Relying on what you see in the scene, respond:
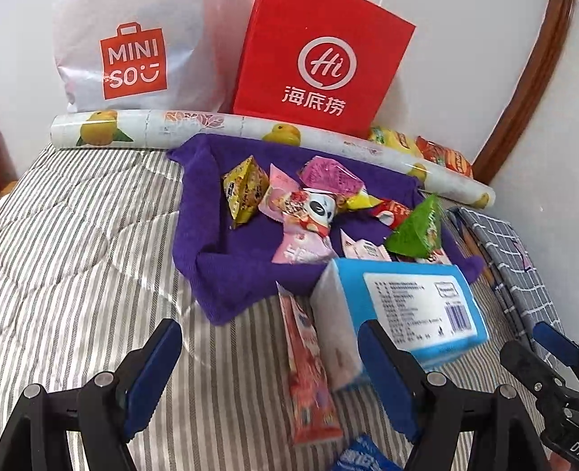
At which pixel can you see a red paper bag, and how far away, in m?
(319, 55), 0.324 m

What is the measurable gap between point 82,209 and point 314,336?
26.1cm

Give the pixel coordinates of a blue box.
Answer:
(418, 311)

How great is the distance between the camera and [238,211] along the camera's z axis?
25.8 cm

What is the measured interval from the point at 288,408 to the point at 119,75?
40.8 centimetres

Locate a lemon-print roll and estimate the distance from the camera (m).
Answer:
[275,132], 0.347 m

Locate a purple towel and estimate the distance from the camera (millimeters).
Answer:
[225,262], 194 millimeters

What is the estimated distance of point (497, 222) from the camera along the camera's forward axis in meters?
0.466

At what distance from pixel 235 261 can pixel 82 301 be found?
13.1cm

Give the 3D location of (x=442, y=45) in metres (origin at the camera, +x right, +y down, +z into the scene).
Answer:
(0.330, -0.403, 0.411)

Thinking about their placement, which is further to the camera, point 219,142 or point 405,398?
point 219,142

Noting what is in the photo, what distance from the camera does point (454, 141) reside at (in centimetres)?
60.8

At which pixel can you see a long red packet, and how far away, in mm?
[308, 370], 173 mm

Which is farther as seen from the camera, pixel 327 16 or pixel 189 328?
pixel 327 16

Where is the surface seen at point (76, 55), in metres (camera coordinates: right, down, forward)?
(-0.272, -0.246, 0.220)

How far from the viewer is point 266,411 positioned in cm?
16.2

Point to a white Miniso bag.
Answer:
(131, 28)

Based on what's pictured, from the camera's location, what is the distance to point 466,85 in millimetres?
485

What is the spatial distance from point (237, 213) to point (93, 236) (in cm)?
14.5

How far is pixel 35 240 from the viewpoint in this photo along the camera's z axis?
18.4cm

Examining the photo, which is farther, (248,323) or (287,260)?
(287,260)

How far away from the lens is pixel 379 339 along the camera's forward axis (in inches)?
3.74

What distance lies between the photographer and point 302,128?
0.361 metres
